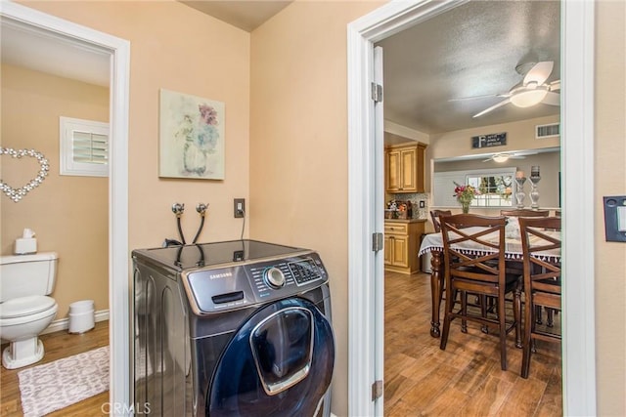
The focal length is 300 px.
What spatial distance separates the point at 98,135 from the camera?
3010 millimetres

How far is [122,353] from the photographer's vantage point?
1.57 m

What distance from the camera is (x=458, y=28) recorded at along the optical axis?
223 cm

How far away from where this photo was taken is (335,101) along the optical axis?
1.55 m

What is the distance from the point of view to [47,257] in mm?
2578

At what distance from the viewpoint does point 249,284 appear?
108 cm

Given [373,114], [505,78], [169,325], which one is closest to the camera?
[169,325]

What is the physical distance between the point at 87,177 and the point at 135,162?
71.4 inches

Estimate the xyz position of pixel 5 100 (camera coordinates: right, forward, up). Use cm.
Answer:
(-263, 254, 93)

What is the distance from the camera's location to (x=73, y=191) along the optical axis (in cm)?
287

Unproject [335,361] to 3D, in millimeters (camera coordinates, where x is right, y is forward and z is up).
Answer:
(119, 1535, -793)

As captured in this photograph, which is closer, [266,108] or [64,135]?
[266,108]

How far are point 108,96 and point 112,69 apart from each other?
1.90 m

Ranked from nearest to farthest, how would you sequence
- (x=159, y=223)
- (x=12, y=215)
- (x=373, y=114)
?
(x=373, y=114), (x=159, y=223), (x=12, y=215)

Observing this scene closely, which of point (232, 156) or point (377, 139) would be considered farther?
point (232, 156)

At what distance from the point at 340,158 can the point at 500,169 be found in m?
4.53

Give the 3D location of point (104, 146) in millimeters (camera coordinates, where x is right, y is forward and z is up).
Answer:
(-2124, 3025, 627)

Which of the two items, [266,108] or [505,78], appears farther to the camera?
[505,78]

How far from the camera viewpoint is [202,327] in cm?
95

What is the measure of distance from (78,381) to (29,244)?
1316mm

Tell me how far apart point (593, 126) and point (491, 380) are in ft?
6.08

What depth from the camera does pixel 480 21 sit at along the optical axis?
2.15 m

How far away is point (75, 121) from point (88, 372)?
226 cm
